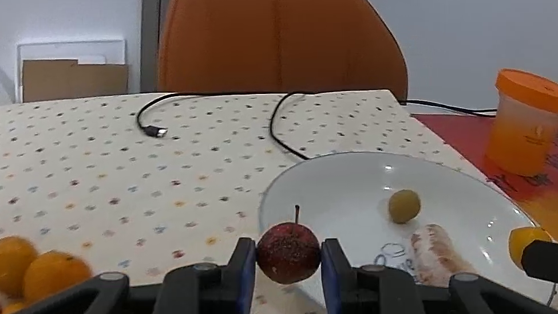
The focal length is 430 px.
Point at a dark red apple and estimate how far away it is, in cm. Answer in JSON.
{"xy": [287, 250], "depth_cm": 14.6}
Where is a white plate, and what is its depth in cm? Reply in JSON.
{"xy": [344, 193], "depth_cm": 33.6}
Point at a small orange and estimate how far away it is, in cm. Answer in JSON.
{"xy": [10, 255], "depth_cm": 20.3}
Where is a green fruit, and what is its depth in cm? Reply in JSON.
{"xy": [404, 203], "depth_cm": 32.4}
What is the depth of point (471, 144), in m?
0.518
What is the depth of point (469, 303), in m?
0.083
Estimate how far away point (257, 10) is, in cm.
70.4
